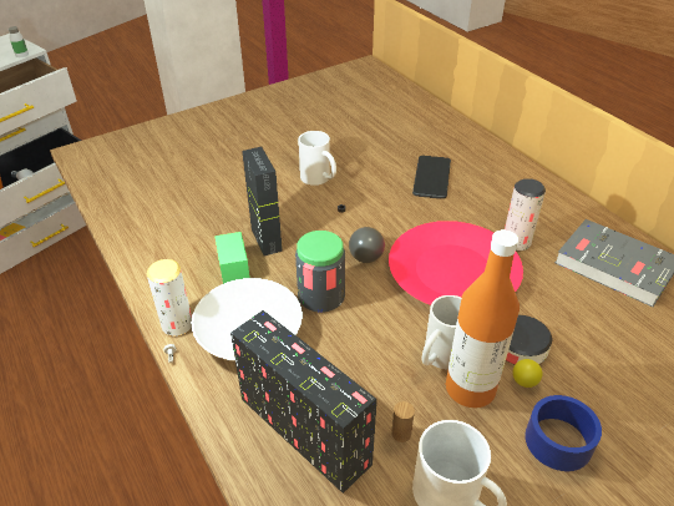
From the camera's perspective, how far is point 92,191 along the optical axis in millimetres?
1367

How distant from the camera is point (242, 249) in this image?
3.705 ft

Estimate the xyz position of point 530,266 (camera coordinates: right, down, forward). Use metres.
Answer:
(0.353, 0.024, 1.189)

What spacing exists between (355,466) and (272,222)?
19.20 inches

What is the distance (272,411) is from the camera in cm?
89.8

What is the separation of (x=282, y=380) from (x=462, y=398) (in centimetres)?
29.5

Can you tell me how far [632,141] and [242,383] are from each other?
0.850 m

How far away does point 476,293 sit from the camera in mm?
838

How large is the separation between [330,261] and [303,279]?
6.5cm

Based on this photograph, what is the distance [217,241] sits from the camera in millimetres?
1147

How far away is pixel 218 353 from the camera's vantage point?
3.307ft

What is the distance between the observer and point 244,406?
37.74 inches

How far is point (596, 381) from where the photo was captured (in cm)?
99.7

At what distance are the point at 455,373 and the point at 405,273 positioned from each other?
0.871 feet

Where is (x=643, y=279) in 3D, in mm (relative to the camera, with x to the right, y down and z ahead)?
(525, 46, 1122)

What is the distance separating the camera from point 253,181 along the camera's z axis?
3.648 ft

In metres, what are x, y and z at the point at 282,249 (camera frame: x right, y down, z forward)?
(-0.105, -0.006, 1.216)

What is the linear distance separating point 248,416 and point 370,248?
1.239ft
